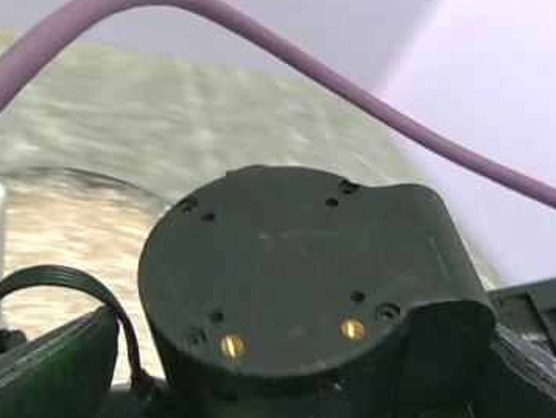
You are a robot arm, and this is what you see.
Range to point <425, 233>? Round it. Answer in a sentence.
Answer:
I'd say 0.12 meters.
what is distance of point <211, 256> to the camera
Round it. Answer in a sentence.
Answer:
Point <211, 256> sits about 0.12 meters away.
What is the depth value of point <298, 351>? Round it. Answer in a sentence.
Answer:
Its depth is about 0.10 meters.
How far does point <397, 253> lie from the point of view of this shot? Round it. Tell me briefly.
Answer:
0.12 meters from the camera.
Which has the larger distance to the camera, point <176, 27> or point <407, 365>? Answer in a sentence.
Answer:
Point <176, 27> lies farther out.
